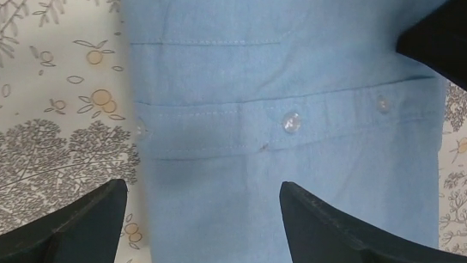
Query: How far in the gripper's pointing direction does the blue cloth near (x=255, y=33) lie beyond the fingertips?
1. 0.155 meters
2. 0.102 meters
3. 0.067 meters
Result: 2. 0.102 meters
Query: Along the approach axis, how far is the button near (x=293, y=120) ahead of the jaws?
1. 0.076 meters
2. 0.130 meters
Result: 1. 0.076 meters
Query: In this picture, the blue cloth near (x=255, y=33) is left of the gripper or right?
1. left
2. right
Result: 2. right
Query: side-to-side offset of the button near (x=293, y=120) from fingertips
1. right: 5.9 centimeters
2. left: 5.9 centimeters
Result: 1. right: 5.9 centimeters
